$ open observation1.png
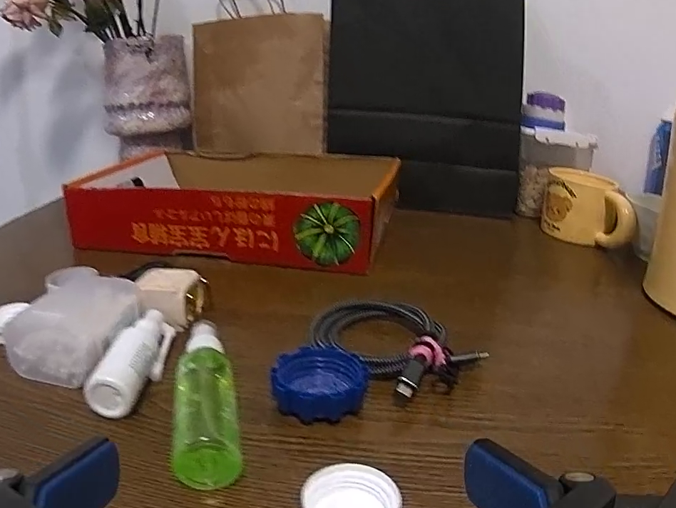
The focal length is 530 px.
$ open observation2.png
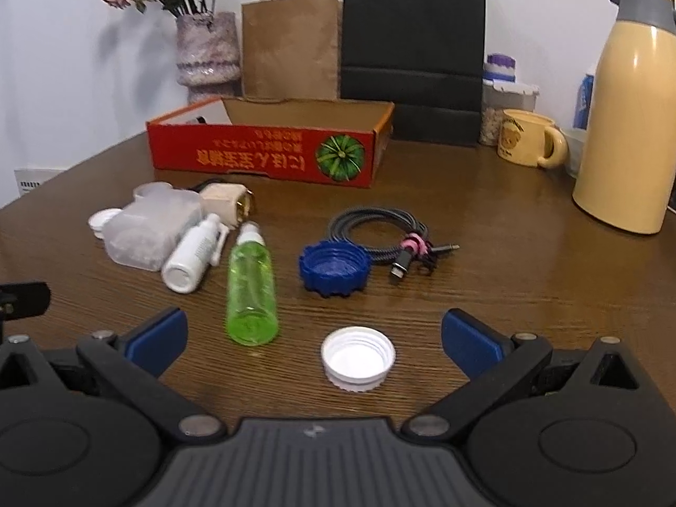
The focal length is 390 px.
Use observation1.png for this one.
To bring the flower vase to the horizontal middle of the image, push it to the right.
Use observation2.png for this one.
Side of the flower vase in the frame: left.
